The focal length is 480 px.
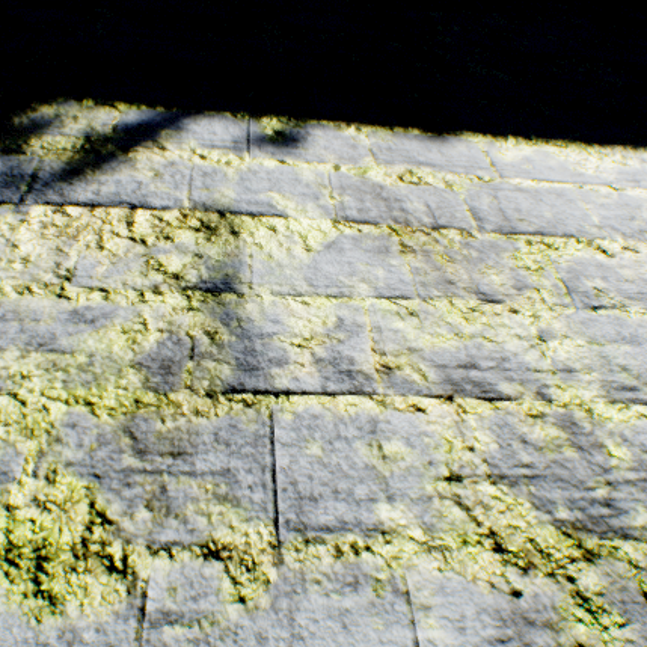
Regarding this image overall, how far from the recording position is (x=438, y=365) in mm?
1528

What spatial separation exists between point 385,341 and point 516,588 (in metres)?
0.70

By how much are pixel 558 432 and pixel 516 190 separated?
119 centimetres

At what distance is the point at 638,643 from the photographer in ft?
3.82

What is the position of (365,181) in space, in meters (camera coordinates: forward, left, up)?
(2.06, -0.17, 0.61)

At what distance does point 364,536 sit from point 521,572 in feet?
1.21

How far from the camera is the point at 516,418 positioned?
1466 millimetres

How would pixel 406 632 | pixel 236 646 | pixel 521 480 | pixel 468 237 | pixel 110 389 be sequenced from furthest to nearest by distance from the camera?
1. pixel 468 237
2. pixel 521 480
3. pixel 110 389
4. pixel 406 632
5. pixel 236 646

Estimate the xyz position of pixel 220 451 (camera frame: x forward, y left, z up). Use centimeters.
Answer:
(122, 27, -32)

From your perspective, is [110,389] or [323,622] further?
[110,389]

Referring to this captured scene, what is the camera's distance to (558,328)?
173cm

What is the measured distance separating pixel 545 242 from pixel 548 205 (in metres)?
0.27

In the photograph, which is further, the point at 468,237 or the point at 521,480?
the point at 468,237

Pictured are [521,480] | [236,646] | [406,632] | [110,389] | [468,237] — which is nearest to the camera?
[236,646]

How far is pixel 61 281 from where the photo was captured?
1.44m

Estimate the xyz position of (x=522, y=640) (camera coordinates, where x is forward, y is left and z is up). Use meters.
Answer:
(1.12, -0.42, -0.67)

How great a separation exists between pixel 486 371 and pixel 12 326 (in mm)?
1416

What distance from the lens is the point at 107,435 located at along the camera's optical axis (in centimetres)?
118

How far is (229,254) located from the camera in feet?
5.41

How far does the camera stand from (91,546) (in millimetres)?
1029

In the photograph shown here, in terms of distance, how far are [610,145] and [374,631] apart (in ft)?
8.63

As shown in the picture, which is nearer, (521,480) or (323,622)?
(323,622)

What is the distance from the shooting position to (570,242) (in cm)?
205
